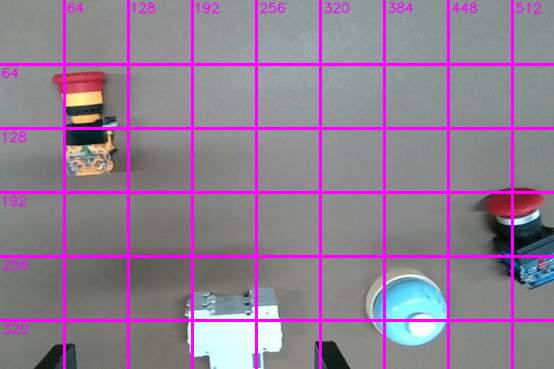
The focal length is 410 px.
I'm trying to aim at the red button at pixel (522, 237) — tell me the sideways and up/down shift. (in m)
Right 0.259 m; up 0.011 m
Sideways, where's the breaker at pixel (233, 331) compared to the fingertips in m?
Right 0.022 m
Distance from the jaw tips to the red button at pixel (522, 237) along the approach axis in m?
0.165 m
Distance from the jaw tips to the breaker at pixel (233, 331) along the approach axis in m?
0.162 m
